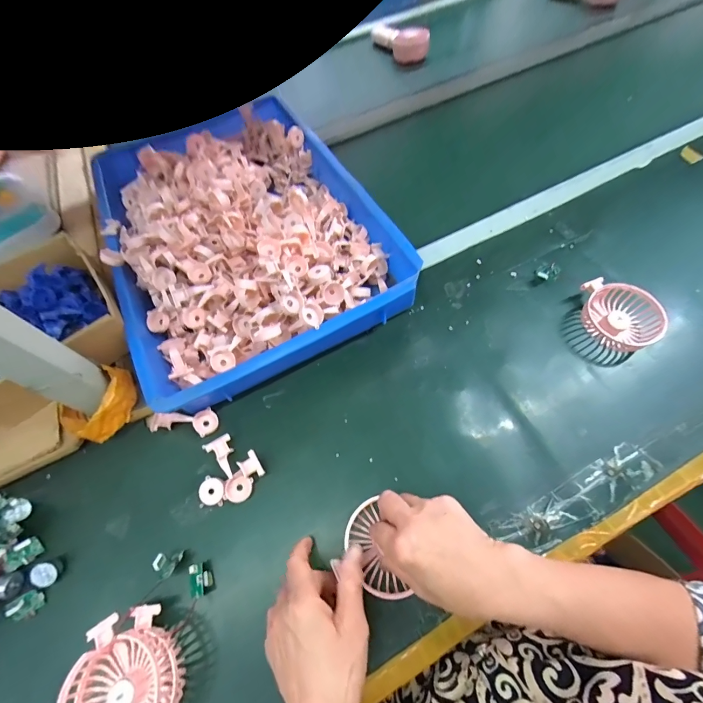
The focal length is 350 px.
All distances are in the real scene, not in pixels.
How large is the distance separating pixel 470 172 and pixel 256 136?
1515 mm

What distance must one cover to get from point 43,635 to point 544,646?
49.1 cm

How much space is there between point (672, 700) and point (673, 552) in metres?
0.915

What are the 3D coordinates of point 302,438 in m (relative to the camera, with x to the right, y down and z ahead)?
(-0.063, 0.112, 0.456)

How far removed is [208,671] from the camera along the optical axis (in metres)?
0.359

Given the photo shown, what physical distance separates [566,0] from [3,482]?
160.5 centimetres

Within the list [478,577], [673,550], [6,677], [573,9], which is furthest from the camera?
[573,9]

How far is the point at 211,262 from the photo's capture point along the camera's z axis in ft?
1.532

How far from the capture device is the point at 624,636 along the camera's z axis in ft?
0.874

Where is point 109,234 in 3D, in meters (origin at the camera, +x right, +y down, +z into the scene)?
(-0.352, -0.170, 0.513)

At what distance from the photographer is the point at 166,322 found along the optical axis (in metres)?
0.463

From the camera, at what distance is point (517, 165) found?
1.663 m

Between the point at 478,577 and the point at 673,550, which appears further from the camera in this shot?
the point at 673,550

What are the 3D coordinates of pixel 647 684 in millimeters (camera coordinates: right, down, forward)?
(193, 216, 230)

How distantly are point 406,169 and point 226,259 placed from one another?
6.418 ft

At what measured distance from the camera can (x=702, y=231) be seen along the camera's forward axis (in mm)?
670

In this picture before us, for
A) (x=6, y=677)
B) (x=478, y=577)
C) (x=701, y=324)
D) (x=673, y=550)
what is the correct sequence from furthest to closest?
(x=673, y=550) > (x=701, y=324) > (x=6, y=677) > (x=478, y=577)

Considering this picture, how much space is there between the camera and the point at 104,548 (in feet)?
1.289

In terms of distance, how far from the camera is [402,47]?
0.837 metres

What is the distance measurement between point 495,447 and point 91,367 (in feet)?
1.600

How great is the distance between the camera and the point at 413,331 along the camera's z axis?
495 mm

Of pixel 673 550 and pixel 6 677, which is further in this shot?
pixel 673 550

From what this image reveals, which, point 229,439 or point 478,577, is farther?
point 229,439
